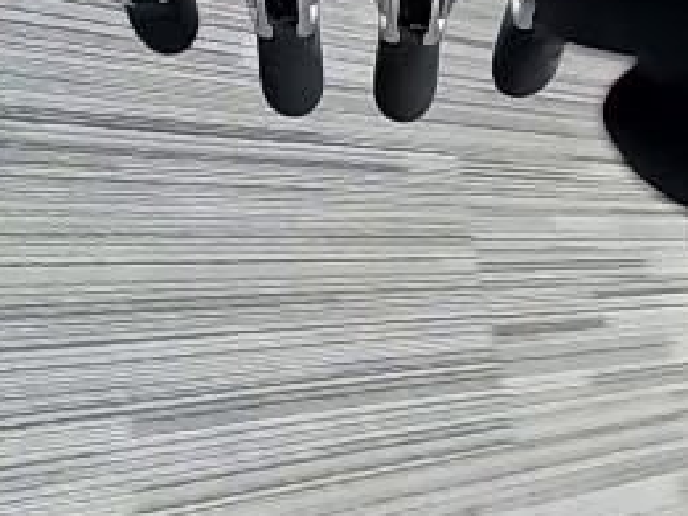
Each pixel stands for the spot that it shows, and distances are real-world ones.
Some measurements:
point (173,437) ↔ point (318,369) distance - 0.142 metres
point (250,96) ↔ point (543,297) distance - 0.389 metres
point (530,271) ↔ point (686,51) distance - 0.855 metres
